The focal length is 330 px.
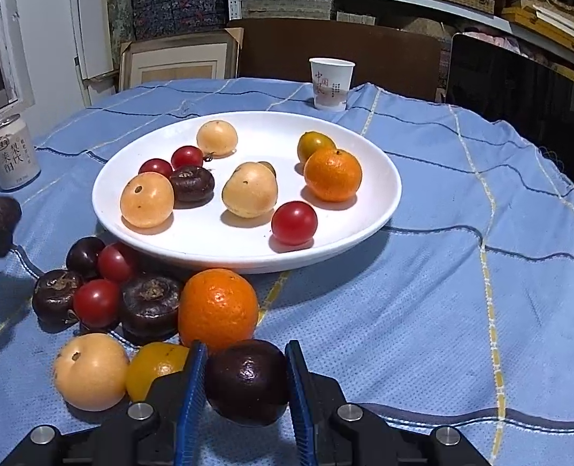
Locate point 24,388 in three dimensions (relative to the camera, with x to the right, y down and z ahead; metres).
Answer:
(-0.149, 0.086, 0.128)

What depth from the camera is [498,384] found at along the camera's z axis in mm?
144

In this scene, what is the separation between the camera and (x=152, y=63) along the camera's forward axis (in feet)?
4.399

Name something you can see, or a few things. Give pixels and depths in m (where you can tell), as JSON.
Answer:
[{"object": "dark purple round fruit", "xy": [247, 384], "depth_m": 0.099}, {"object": "white plate", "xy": [378, 202]}, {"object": "pale yellow fruit", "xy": [90, 378], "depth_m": 0.115}]

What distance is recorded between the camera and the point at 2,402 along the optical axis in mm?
116

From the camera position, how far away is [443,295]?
205 millimetres

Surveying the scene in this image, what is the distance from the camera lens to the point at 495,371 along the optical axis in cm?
15.4

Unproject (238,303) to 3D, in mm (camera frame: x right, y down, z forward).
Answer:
(-22, 32, 148)

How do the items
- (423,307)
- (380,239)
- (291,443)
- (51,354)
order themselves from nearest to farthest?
1. (291,443)
2. (51,354)
3. (423,307)
4. (380,239)

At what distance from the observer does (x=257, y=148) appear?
1.145 feet

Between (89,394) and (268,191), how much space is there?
0.564ft

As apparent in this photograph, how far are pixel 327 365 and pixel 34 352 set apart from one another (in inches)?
6.96

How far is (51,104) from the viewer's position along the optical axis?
1.134m

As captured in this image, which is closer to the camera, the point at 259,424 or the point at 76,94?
the point at 259,424

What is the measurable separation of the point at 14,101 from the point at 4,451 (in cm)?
154.2

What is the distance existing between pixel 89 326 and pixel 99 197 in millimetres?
108

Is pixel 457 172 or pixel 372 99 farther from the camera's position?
pixel 372 99

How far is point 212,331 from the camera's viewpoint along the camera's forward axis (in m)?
0.141
